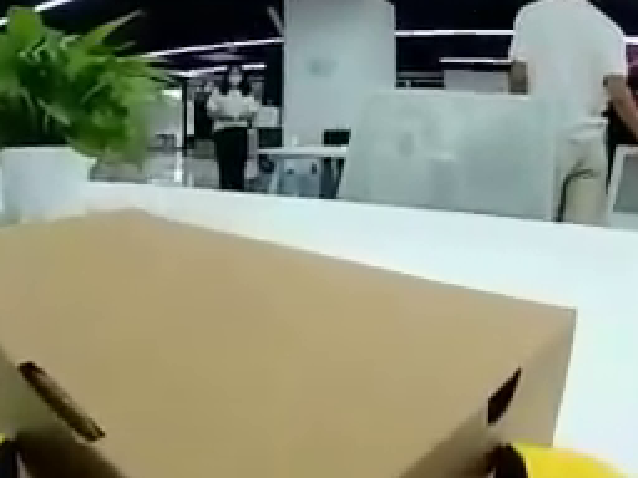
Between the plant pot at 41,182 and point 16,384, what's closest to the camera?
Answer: point 16,384
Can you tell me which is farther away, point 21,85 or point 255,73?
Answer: point 255,73
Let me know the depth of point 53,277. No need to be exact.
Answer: about 18 cm
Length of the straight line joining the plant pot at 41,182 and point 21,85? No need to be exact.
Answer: about 14 cm
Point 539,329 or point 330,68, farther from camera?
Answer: point 330,68
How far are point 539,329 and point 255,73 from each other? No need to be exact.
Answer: about 554 cm
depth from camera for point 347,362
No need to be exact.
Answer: about 13 cm
